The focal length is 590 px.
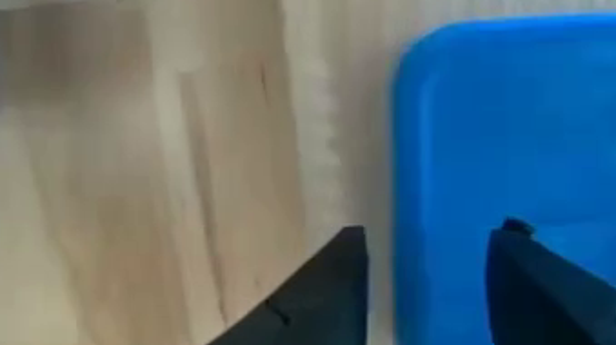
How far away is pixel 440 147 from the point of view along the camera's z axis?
0.481 ft

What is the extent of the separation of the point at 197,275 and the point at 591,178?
0.12 m

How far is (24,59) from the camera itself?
163 mm

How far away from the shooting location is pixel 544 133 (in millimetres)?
148

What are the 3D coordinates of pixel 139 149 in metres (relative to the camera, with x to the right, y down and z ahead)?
(-0.048, -0.007, 0.177)

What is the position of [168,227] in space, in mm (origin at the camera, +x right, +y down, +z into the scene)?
(-42, 17, 188)

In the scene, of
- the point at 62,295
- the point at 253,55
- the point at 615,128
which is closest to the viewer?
the point at 615,128

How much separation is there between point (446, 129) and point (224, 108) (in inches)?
2.63

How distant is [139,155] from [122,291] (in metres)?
0.05

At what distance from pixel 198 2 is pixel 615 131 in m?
0.12

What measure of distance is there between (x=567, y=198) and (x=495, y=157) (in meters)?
0.03

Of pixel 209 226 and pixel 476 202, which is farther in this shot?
pixel 209 226

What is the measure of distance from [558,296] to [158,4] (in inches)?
5.12

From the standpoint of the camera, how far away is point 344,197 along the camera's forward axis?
19.0 centimetres

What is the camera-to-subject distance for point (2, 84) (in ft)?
0.54

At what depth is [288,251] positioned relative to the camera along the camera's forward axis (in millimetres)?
197

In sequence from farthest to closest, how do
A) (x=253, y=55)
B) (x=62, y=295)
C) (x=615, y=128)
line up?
(x=62, y=295)
(x=253, y=55)
(x=615, y=128)

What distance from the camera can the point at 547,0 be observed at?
0.13 m

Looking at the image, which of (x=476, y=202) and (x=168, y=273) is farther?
(x=168, y=273)

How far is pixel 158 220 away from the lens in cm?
18.7

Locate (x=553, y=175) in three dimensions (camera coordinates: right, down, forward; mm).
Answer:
(66, 1, 153)

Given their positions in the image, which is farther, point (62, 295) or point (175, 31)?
point (62, 295)

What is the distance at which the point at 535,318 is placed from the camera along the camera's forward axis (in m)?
0.08
